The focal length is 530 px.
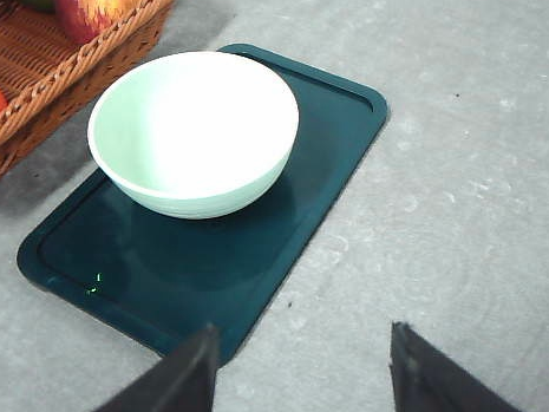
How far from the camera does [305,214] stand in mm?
375

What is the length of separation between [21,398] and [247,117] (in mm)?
227

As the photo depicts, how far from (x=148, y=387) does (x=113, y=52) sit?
0.385m

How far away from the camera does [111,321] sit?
32.9cm

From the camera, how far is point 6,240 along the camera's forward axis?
14.77 inches

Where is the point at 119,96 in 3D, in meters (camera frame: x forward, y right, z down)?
(0.369, -0.104, -0.074)

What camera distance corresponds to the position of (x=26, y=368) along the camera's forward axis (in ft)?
1.053

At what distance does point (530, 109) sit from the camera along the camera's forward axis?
43.6 centimetres

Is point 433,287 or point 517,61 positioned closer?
point 433,287

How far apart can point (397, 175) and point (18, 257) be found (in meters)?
0.269

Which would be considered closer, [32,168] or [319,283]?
[319,283]

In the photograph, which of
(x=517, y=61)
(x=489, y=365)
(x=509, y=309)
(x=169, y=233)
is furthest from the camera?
(x=517, y=61)

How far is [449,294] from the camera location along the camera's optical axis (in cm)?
33.9

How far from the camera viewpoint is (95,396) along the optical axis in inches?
12.21

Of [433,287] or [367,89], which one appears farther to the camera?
[367,89]

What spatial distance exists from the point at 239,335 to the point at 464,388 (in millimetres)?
241

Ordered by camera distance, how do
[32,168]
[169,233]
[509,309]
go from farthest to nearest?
[32,168], [169,233], [509,309]

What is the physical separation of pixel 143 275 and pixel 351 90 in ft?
0.738

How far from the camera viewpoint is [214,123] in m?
0.398

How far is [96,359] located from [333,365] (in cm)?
14.1

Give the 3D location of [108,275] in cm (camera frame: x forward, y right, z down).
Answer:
(35.2, -10.8, 4.5)

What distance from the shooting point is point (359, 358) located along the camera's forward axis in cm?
31.6

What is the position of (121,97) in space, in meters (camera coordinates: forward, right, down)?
(0.370, -0.104, -0.074)
